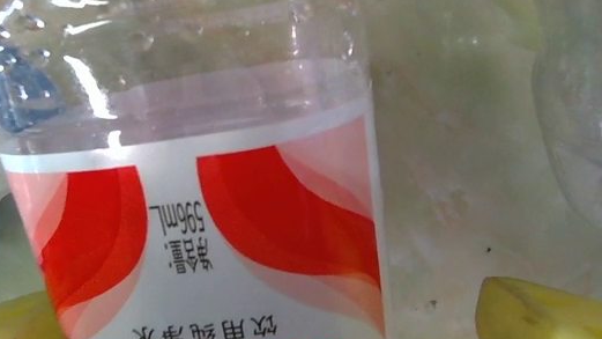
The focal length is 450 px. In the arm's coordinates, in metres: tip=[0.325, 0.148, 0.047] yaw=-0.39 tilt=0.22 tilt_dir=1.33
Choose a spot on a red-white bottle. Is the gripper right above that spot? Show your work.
Red-white bottle: at (202, 231)
Spot straight below the gripper: (280, 304)
Offset right in the image: about -0.009 m
Offset up in the image: about 0.030 m
Image right, in the arm's axes = (cos(yaw), sin(yaw)) = (cos(-0.39), sin(-0.39)) = (0.925, -0.380)
Image up, in the arm's axes = (-sin(yaw), cos(yaw)) = (0.380, 0.925)
Move = offset right * image right + offset up * image up = -0.009 * (0.925, -0.380) + 0.030 * (0.380, 0.925) = (0.003, 0.031) m
New position = tip + move = (0.325, 0.148) + (0.003, 0.031) = (0.328, 0.179) m
Distance to move = sqrt(0.003^2 + 0.031^2) = 0.031 m
Lined up (within 0.02 m)? 0.031 >= 0.02, so no
